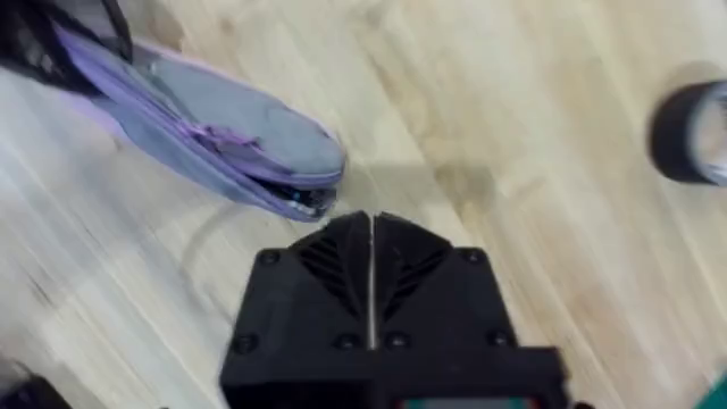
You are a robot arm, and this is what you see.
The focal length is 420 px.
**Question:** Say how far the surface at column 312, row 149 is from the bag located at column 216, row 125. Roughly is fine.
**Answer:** It's about 7 cm.

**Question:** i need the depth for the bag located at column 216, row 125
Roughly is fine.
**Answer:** Around 27 cm.

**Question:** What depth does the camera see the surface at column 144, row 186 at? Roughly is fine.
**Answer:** Its depth is about 35 cm.

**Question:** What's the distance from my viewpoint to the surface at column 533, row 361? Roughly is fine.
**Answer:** Close to 11 cm.

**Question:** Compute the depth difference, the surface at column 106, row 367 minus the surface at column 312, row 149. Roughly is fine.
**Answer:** It's 7 cm deeper.

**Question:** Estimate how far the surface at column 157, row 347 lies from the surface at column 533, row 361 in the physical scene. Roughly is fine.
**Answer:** About 36 cm, straight-line.

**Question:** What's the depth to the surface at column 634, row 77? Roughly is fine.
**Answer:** Estimated at 38 cm.

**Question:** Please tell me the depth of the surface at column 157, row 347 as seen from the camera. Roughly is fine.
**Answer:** I'd say 37 cm.

